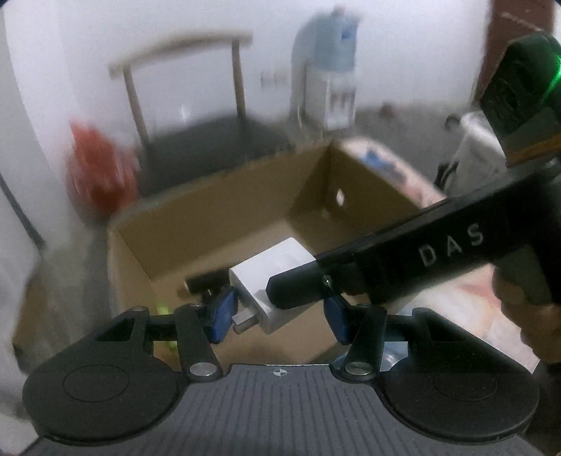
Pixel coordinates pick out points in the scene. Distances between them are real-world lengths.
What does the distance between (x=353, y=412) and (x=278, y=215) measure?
33.9 cm

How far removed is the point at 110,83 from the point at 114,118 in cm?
22.2

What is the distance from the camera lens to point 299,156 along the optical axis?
0.33m

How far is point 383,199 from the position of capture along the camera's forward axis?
30.0 cm

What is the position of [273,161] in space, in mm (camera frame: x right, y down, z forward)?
(-9, -88, 314)

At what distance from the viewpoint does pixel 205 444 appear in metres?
0.04

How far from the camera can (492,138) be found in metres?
0.49

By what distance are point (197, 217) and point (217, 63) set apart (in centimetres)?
136.3

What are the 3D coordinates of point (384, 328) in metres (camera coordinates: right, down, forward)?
(0.037, 0.033, 0.083)

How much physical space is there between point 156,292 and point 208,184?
157 mm

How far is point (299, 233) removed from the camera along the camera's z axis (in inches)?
14.89

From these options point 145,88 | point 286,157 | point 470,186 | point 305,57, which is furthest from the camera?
point 305,57

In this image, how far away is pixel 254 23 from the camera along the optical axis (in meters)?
1.11

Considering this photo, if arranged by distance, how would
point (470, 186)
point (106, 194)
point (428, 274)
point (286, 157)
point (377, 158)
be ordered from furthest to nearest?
point (106, 194) → point (470, 186) → point (377, 158) → point (286, 157) → point (428, 274)

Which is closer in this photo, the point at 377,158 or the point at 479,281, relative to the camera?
the point at 479,281

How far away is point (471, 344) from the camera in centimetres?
6.2

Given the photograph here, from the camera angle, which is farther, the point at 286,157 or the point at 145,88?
the point at 145,88

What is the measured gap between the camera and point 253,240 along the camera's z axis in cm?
36.8

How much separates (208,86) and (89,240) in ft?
3.52

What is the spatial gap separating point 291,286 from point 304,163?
0.25m

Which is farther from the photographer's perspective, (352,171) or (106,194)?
(106,194)

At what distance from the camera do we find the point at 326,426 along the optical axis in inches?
1.68

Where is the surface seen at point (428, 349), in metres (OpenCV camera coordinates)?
(0.045, 0.035, 0.065)
